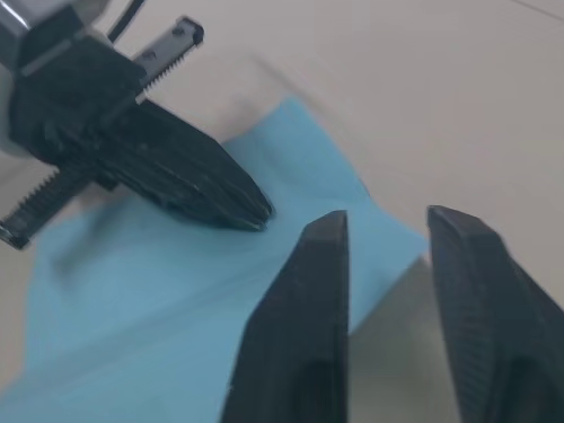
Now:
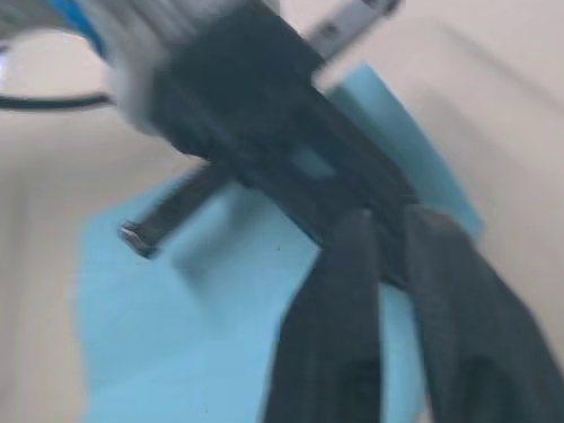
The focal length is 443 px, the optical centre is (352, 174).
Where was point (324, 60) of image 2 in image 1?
moved
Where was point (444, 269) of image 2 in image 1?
on the gripper
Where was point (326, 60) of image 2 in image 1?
moved
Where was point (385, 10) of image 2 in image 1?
moved
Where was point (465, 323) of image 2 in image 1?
on the gripper
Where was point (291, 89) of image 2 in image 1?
moved
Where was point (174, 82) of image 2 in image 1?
moved
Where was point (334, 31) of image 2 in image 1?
moved
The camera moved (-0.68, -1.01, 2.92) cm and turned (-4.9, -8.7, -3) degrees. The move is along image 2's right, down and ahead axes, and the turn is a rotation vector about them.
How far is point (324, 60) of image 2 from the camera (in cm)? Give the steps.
Match in image 1: it moved, so can't triangulate
Depth ≈ 13.8 cm
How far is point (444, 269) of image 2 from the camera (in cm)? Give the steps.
Match in image 1: it moves with the camera, so can't triangulate
Depth ≈ 7.0 cm
